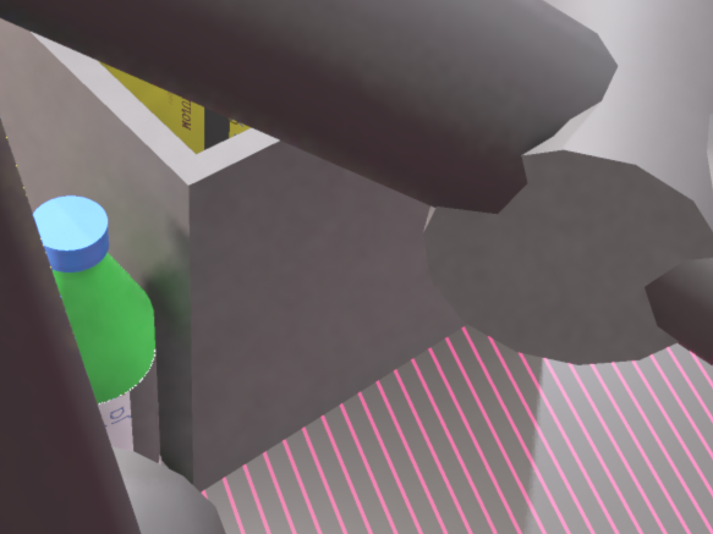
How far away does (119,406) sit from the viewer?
2.027ft

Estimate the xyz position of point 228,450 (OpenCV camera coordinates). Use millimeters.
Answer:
(-64, 92, 714)

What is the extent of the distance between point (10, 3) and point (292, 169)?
275 millimetres

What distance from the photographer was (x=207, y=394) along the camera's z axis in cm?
66.6

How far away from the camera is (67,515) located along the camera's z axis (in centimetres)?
45.2

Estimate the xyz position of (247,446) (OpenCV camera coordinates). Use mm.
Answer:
(-55, 92, 725)

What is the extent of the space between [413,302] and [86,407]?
1.060ft

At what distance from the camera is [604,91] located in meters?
0.418

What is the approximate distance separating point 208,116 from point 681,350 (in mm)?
299

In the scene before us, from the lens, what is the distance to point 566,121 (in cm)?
40.8

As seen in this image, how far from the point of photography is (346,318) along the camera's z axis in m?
0.711

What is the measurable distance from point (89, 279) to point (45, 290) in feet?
0.559

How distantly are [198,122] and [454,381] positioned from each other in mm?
199

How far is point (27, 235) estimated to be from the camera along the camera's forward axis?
0.395 meters

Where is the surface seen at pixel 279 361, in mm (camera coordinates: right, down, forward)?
(-37, 46, 692)

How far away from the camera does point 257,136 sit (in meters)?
0.580

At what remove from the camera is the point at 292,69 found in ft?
1.172
